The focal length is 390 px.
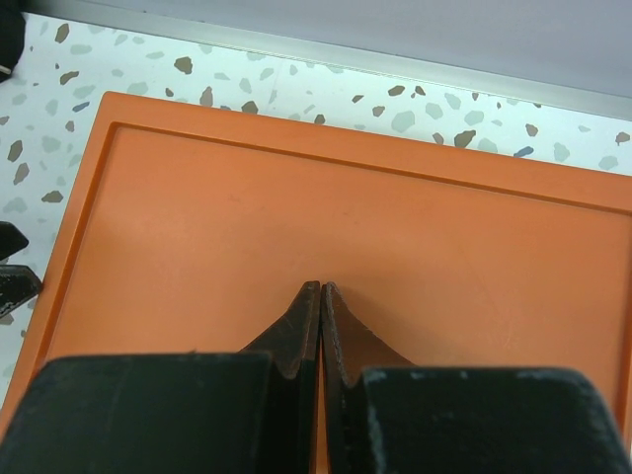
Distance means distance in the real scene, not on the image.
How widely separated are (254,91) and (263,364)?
13.05 inches

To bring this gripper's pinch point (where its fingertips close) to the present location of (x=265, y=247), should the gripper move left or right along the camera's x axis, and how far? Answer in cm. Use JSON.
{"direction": "left", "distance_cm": 2.2}

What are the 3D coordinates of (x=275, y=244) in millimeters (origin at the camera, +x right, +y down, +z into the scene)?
(-20, 0, 157)

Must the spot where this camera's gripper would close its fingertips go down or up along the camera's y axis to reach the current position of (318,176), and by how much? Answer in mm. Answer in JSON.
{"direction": "up", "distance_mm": 45}

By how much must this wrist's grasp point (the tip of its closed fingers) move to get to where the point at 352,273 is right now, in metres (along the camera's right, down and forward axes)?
(0.012, -0.006, 0.002)

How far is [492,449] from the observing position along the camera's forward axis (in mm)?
29

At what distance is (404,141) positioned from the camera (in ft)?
0.506

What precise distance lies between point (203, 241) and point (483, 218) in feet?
0.366

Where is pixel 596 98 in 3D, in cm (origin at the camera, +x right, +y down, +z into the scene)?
(21.6, -11.5, 30.4)

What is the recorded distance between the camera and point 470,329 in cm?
14.3

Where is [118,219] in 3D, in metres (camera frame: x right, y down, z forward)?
(-0.088, -0.010, 0.164)

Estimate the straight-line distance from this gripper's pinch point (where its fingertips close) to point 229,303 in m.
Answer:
0.037

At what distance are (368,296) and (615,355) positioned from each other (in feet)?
0.297

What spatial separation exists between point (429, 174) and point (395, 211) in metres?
0.019

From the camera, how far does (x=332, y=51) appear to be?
1.094 feet

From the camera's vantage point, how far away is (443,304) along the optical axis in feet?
0.477

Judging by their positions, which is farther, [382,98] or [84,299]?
[382,98]

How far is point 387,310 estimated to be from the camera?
14.7cm

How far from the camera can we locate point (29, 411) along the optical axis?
0.031 meters

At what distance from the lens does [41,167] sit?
1.105 feet

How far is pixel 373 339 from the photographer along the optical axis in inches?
3.57

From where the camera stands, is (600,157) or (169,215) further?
(600,157)

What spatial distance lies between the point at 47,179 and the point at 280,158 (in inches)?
11.11

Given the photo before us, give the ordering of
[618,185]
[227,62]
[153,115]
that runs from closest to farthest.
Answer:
1. [618,185]
2. [153,115]
3. [227,62]

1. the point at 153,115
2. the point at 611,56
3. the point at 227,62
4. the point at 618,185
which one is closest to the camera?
the point at 618,185

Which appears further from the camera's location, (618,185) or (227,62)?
(227,62)

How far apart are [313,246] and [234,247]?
3.2 centimetres
